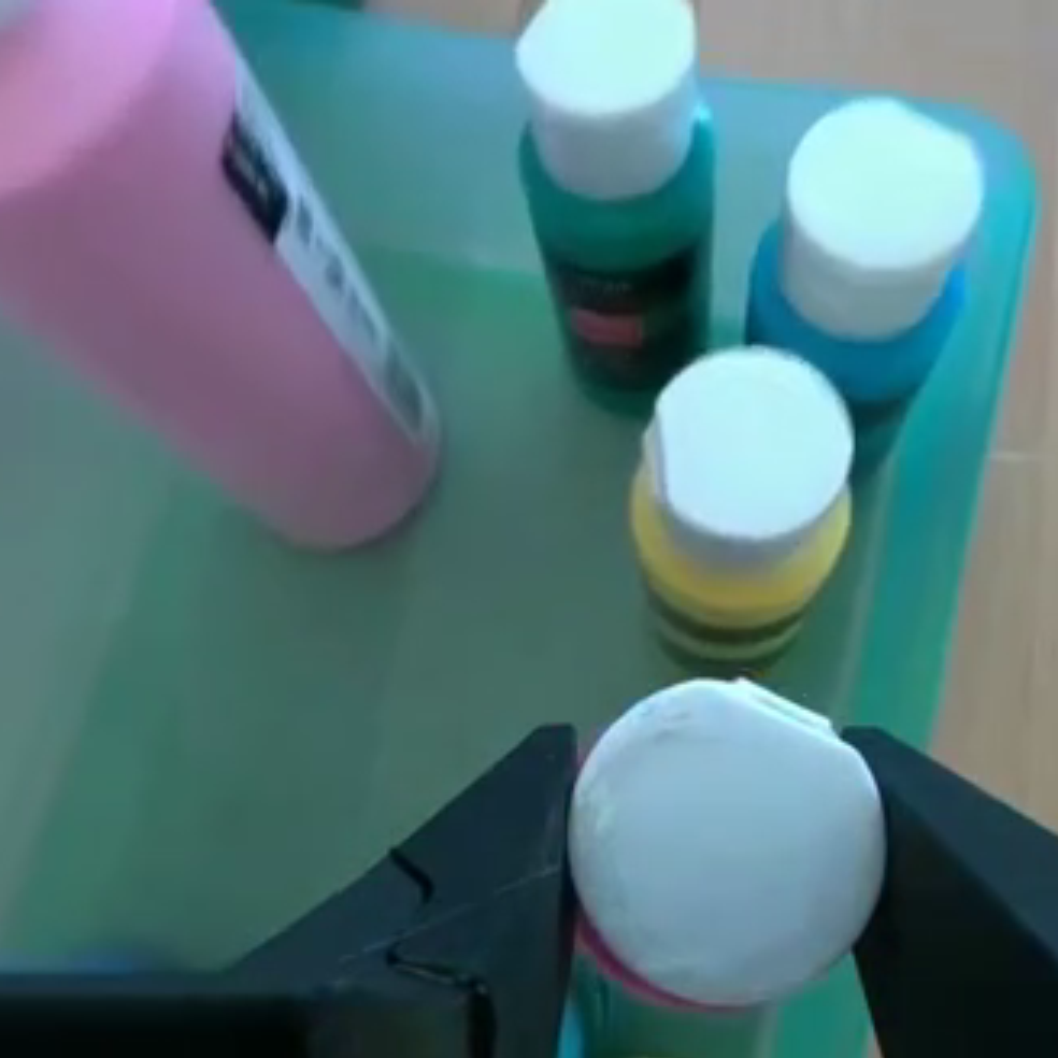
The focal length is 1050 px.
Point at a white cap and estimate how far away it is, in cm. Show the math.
Pixel: (637, 114)
Endpoints: (530, 99), (695, 99)
Size in pixels = 695 - 530 = 165 px
Real size ≈ 2.4 cm
Distance = focal length · real size / size in pixels = 1050 · 2.4 / 165 = 15.3 cm
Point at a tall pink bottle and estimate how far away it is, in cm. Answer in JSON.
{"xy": [49, 130], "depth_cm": 11.2}
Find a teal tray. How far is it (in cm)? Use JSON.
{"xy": [133, 720], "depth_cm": 23.7}
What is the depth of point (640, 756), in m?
0.088
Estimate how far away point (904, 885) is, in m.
0.083
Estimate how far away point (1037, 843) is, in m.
0.077
